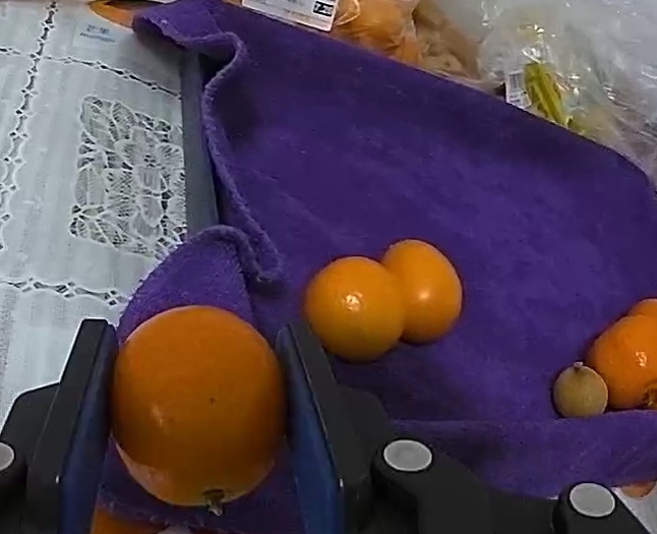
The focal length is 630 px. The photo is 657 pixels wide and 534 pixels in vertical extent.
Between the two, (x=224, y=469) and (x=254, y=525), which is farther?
(x=254, y=525)

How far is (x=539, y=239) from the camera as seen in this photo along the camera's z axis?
0.342 meters

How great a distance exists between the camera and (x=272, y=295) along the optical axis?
21.8 cm

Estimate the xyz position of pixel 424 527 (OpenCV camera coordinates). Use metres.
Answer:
(0.013, 0.031, 0.070)

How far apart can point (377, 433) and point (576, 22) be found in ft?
1.133

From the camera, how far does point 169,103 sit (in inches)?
10.32

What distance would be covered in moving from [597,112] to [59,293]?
0.362m

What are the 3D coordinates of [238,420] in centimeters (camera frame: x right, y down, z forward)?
(-1.4, 2.5, 9.8)

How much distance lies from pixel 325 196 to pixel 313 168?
1.7cm

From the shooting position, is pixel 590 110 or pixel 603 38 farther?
pixel 590 110

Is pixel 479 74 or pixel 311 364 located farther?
pixel 479 74

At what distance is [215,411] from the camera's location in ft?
0.318

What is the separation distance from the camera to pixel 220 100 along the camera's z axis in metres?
0.219

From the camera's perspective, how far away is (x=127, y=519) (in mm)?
151

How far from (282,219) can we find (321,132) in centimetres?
7.2

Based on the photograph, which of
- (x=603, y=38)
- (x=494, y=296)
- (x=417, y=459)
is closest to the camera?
(x=417, y=459)

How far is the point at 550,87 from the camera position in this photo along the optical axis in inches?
15.26

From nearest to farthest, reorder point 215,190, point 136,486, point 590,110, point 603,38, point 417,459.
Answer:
point 417,459 < point 136,486 < point 215,190 < point 603,38 < point 590,110

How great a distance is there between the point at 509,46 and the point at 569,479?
0.263 meters

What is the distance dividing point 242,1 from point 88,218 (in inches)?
7.71

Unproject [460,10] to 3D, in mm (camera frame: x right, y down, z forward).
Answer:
(86, -153, 356)

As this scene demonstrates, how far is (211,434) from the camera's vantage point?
0.315 ft

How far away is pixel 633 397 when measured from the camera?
25.6cm
